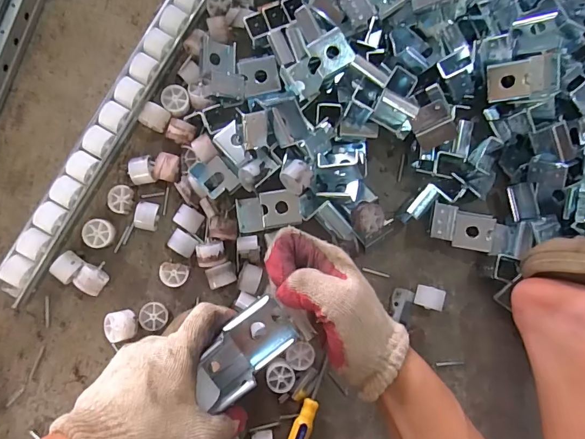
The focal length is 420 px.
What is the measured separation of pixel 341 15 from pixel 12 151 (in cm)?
45.6

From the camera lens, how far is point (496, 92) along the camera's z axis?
0.54 m

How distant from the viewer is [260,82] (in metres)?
0.52

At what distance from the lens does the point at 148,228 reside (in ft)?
1.69

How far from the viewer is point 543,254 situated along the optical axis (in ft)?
1.63

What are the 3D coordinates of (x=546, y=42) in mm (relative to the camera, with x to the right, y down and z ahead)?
(317, -222, 540)

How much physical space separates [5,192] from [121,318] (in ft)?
0.73

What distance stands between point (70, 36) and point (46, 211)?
0.24m

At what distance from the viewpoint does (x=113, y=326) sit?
1.611ft

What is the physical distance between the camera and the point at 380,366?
0.971 ft

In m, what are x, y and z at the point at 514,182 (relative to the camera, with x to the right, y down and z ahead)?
(0.301, -0.051, 0.589)

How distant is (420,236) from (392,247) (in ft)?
0.13

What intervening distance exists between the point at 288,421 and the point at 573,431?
0.31 m

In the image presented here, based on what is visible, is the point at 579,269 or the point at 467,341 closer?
the point at 579,269

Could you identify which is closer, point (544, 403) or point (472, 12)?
point (544, 403)

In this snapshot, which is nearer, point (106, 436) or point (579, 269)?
point (106, 436)

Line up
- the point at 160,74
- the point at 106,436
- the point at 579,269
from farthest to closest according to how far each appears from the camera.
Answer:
the point at 160,74, the point at 579,269, the point at 106,436

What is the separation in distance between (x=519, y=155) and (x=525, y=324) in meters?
0.23

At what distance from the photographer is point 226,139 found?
1.646 ft

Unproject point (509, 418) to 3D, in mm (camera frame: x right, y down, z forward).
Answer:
(278, 256, 564)

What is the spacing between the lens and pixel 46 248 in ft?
1.58

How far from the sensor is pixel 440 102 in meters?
0.50

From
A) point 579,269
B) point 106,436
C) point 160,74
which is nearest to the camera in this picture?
point 106,436
